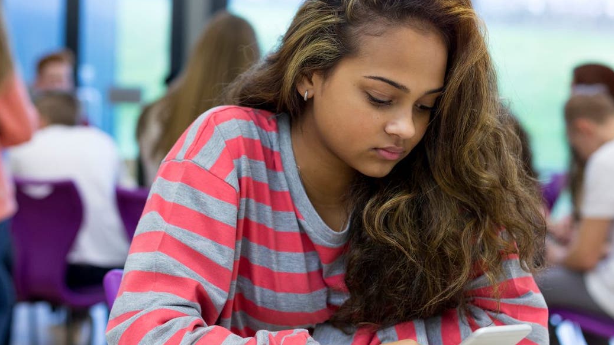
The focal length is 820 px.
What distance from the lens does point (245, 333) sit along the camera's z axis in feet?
4.36

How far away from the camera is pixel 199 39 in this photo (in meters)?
2.87

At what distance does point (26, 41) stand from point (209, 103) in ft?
14.9

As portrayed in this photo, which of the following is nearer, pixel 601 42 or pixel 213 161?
pixel 213 161

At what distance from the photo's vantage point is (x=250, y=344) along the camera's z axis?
3.52ft

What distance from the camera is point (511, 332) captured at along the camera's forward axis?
0.98 meters

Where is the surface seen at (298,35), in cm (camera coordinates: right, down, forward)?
(-1, -21, 129)

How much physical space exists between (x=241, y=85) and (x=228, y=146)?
0.22 meters

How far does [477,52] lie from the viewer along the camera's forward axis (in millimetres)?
1231

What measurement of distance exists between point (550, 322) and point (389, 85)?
1.61 metres

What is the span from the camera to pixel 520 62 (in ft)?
20.5

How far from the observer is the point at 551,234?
3.18 metres

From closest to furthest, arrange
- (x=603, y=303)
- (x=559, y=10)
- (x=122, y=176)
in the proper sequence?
1. (x=603, y=303)
2. (x=122, y=176)
3. (x=559, y=10)

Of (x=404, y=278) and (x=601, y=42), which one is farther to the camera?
(x=601, y=42)

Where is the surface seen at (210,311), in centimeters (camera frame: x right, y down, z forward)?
(-14, 20, 118)

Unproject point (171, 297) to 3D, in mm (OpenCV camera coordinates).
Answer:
(-180, 166, 1091)

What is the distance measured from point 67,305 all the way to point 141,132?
69 centimetres

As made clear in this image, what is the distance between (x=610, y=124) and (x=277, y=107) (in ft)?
6.18

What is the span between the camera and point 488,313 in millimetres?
1296

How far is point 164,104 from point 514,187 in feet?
6.00

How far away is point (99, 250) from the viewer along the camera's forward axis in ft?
10.3

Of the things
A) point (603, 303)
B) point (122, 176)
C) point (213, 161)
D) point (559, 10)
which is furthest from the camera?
point (559, 10)

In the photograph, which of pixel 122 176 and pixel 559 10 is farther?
pixel 559 10
